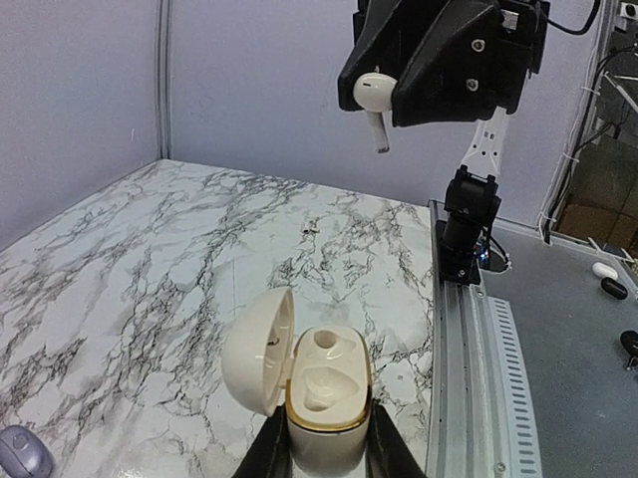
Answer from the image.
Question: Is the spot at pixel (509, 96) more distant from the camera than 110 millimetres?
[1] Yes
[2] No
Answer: 1

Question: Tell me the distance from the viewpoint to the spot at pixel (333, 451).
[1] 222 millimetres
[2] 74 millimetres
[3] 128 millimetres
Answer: 2

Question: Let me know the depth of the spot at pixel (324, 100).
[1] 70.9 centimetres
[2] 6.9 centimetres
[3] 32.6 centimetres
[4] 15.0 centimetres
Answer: 1

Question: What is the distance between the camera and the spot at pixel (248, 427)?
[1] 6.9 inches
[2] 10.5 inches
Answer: 2

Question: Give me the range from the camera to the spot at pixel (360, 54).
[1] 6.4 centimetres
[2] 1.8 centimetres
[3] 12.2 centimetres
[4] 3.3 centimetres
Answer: 3

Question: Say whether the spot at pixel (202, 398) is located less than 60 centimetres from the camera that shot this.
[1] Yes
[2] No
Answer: 1

